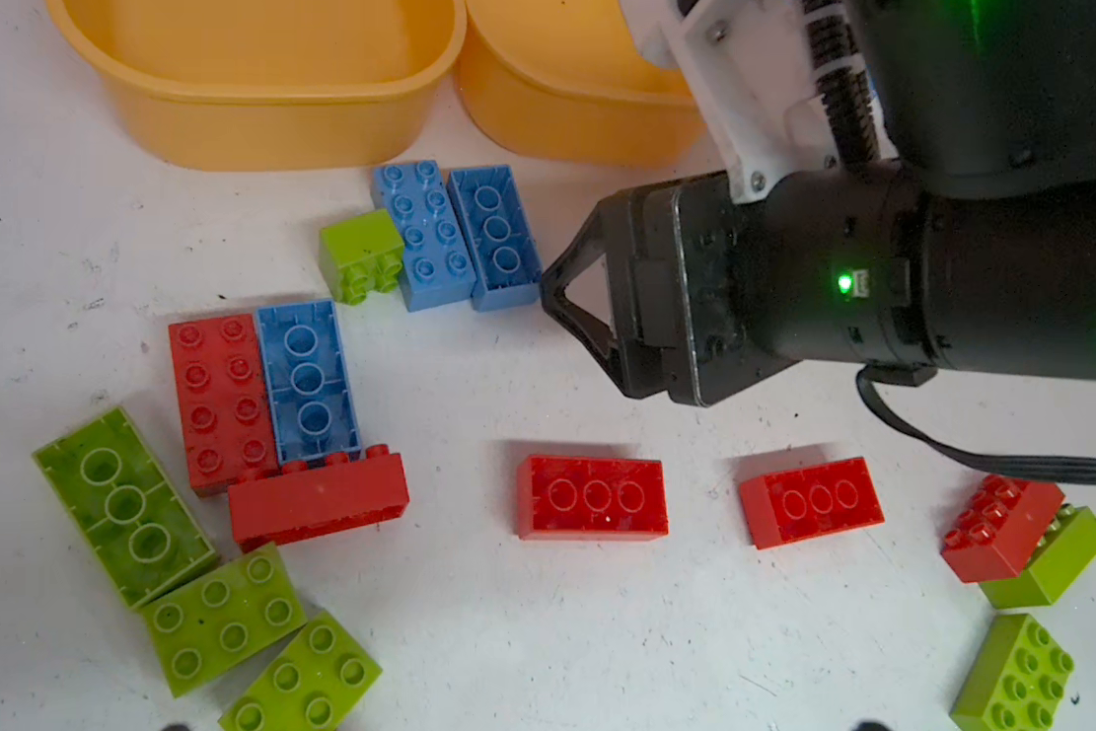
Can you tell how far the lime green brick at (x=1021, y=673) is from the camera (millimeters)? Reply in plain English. The lime green brick at (x=1021, y=673) appears at a camera distance of 325 mm.
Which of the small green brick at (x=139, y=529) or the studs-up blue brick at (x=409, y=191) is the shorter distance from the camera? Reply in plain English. Of the two, the small green brick at (x=139, y=529) and the studs-up blue brick at (x=409, y=191), the one nearest the camera is the small green brick.
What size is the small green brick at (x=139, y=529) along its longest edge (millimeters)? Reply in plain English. At its longest, the small green brick at (x=139, y=529) measures roughly 65 mm.
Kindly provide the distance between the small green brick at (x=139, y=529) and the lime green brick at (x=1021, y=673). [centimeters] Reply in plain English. Measured in 3D, the distance from the small green brick at (x=139, y=529) to the lime green brick at (x=1021, y=673) is 40.1 cm.
